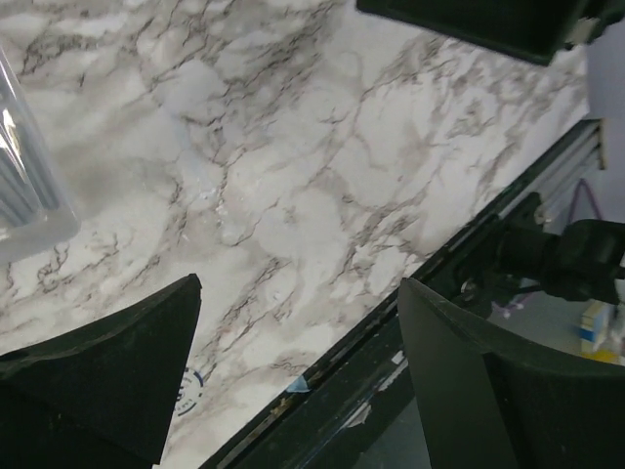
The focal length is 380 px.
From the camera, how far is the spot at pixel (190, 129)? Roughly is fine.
Roughly 259mm
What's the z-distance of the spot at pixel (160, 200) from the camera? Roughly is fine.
Roughly 256mm
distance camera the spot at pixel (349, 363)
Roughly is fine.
Roughly 395mm
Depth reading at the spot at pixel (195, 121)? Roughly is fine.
Roughly 259mm
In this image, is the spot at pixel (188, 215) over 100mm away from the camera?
Yes
